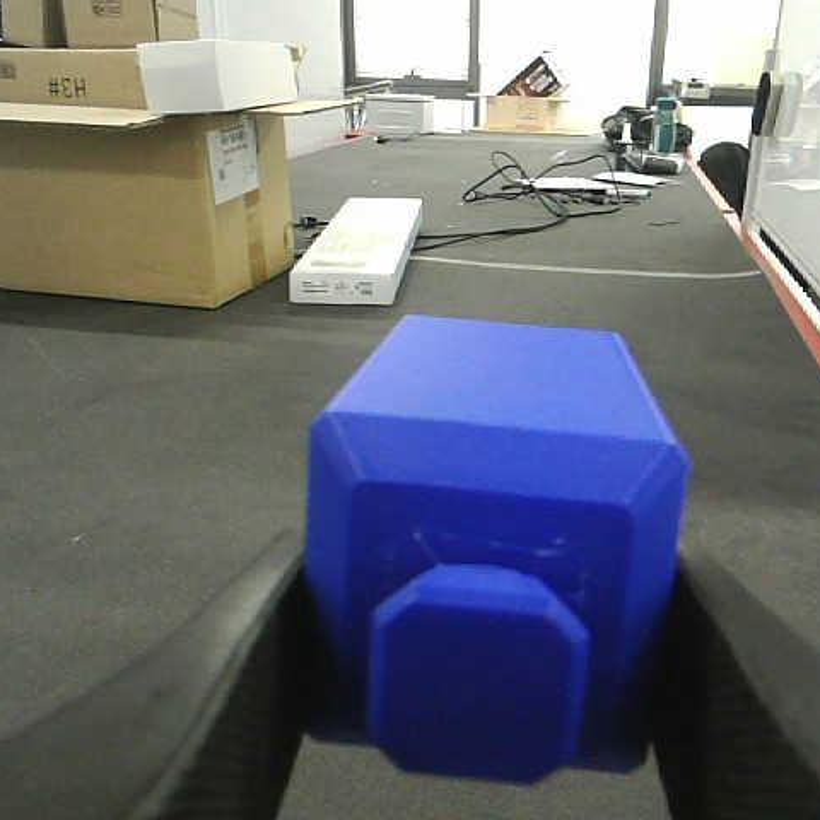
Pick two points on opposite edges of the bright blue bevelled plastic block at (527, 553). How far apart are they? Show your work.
Actual size ≈ 4.5 cm
Edge pixels: (308, 535), (677, 566)
Size in pixels = √((677 - 308)² + (566 - 535)²) = 370 px
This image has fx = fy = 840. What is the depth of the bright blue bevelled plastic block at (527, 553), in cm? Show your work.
Distance from the camera = focal length × actual size / size in pixels = 840 × 4.5 / 370 = 10.2 cm
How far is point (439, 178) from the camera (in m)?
2.270
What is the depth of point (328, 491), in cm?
9.8
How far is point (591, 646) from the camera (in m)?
0.098
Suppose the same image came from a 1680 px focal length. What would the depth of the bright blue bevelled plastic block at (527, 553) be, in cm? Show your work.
Distance from the camera = focal length × actual size / size in pixels = 1680 × 4.5 / 370 = 20.4 cm
